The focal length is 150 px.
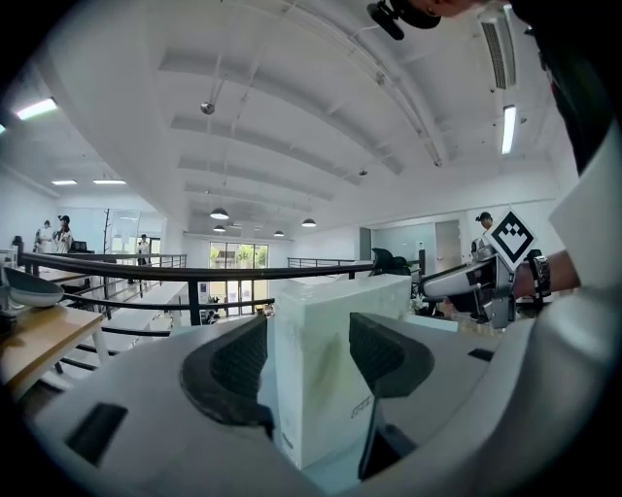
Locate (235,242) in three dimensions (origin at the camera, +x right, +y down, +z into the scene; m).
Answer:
(-3.258, -0.090, 6.220)

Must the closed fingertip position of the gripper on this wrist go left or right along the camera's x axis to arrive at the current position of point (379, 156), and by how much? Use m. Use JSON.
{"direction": "right", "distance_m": 1.787}

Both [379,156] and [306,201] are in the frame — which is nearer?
[379,156]

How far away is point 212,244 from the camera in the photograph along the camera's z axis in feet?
18.78

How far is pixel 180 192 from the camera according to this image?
3901 millimetres

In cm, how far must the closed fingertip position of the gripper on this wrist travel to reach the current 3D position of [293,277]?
103.3

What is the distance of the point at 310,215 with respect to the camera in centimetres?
728.7

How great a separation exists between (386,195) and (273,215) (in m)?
4.94

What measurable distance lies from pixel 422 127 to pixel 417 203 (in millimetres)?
2070

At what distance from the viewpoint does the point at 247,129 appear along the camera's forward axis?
100.85 inches

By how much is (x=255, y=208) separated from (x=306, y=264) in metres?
3.52

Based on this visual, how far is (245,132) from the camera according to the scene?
8.665 ft

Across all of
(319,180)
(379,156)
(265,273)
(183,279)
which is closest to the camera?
(183,279)

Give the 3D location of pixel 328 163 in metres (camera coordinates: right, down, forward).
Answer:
(0.591, -2.379, 3.968)

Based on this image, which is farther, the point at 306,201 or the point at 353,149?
the point at 306,201

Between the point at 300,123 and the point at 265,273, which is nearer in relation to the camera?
the point at 265,273

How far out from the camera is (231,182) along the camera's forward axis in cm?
448.7

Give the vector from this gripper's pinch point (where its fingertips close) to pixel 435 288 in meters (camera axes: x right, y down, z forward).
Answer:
(0.157, 0.004, 0.040)

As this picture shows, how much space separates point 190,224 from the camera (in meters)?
5.38

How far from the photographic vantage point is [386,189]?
4161 millimetres

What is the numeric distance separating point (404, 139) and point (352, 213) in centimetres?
305.6

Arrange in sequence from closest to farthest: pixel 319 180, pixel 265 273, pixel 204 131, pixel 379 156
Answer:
pixel 265 273 → pixel 204 131 → pixel 379 156 → pixel 319 180

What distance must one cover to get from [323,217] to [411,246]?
3.89 meters

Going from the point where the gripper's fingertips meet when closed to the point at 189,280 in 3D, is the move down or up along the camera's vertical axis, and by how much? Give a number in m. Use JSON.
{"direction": "down", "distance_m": 0.159}

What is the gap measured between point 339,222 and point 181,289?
731.4 centimetres

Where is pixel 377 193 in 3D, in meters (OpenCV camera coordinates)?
(2.299, -1.675, 4.429)

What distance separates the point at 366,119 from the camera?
2.22 m
